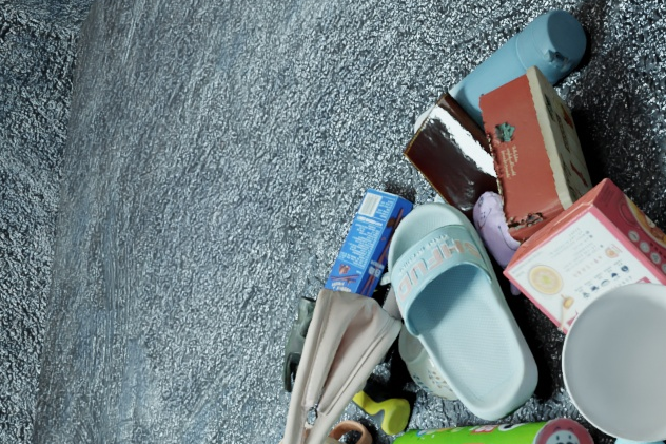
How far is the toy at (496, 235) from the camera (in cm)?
96.1
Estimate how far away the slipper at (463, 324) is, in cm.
91.8
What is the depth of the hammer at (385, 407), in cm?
120.3
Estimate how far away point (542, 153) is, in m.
0.840
